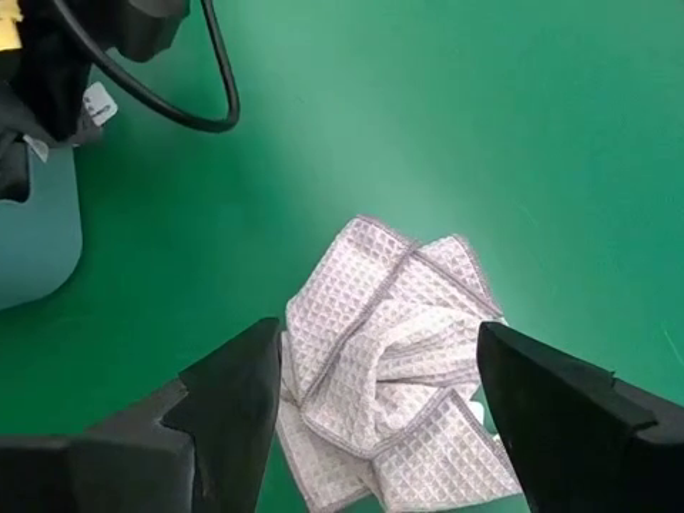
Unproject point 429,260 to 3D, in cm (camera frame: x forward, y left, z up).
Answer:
(31.6, -5.9, -0.2)

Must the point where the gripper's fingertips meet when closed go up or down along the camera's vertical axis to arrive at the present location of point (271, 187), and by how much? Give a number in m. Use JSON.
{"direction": "up", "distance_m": 0.074}

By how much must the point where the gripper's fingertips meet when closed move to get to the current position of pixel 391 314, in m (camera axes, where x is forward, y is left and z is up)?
(0.188, -0.022, -0.018)

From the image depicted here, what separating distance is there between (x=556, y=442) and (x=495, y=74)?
0.362 meters

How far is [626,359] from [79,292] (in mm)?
406

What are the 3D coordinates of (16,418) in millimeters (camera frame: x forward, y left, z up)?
(341, 244, -121)

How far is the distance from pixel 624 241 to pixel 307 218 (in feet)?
0.768

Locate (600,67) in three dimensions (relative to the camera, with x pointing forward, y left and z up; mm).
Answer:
(372, -208, 152)

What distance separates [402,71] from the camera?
386mm

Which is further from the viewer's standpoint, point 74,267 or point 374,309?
point 74,267

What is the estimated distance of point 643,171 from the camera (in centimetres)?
34.7

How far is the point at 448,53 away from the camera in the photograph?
38.7 cm

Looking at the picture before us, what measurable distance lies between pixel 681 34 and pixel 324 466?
1.421 ft

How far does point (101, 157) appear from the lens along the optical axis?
39.1 cm

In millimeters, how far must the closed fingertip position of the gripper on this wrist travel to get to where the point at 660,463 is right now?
61

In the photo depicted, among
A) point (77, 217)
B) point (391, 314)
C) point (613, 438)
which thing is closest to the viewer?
point (613, 438)

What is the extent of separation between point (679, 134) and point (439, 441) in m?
0.292

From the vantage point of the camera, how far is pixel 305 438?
12.36 inches

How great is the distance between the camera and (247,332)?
9.5 cm

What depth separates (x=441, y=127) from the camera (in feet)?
1.215

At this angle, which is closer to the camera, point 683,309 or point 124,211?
point 683,309

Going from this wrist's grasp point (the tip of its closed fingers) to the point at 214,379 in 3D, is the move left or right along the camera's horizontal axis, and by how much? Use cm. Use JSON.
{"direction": "left", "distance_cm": 3.0}

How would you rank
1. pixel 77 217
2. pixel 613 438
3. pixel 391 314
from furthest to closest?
pixel 77 217 → pixel 391 314 → pixel 613 438

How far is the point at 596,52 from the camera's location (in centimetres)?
37.5

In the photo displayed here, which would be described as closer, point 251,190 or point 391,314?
point 391,314

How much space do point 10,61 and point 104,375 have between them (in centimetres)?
22.0

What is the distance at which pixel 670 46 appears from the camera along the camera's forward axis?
0.371 meters
